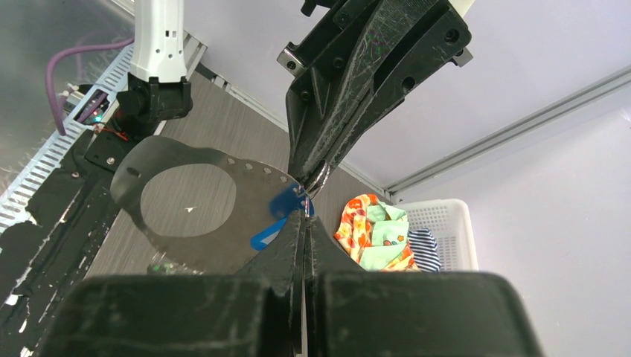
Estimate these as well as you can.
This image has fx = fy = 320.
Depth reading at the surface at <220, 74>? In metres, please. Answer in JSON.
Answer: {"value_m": 0.83}
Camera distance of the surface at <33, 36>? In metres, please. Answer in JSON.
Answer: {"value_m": 0.51}
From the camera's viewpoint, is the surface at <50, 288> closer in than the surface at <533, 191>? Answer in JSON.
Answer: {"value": true}
